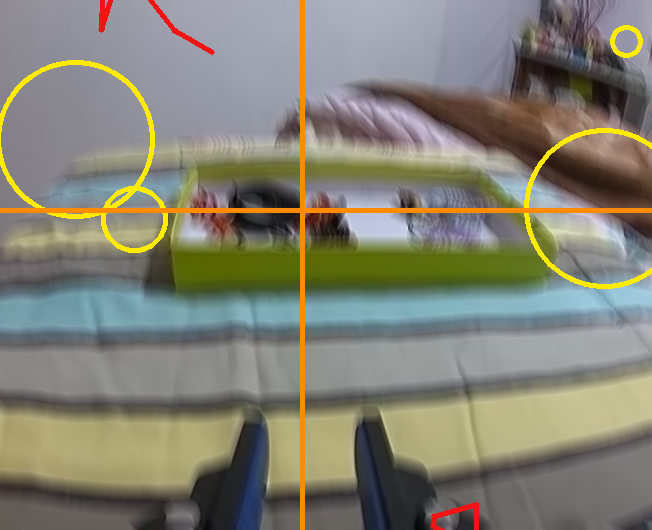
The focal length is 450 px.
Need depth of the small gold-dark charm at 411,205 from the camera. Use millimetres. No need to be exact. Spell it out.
three hundred ninety-seven millimetres
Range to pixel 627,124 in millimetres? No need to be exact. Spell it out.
one thousand eight hundred ninety-six millimetres
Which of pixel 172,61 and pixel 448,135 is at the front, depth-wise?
pixel 448,135
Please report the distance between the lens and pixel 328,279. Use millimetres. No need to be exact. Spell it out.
two hundred ninety-one millimetres
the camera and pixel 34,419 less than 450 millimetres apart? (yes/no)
yes
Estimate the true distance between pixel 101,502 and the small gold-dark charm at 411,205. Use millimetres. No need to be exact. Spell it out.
three hundred thirty-five millimetres
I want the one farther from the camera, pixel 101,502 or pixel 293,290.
pixel 293,290
